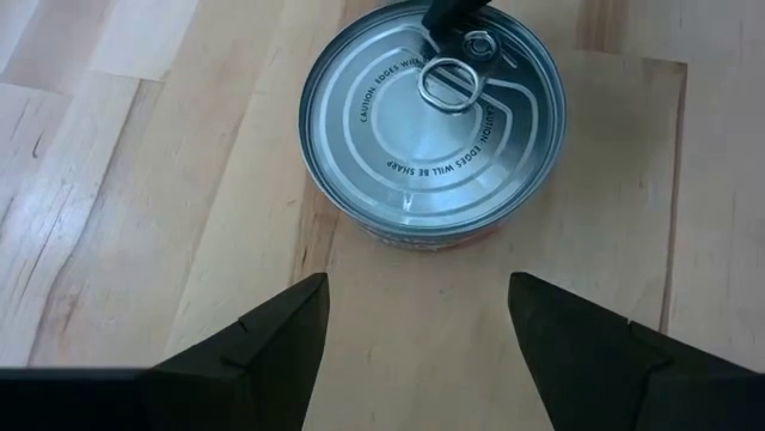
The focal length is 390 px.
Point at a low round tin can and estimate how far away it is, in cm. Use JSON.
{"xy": [433, 120], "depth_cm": 12.1}
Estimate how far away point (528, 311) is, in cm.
9.4
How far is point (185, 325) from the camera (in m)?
0.148
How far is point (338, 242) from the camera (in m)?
0.150
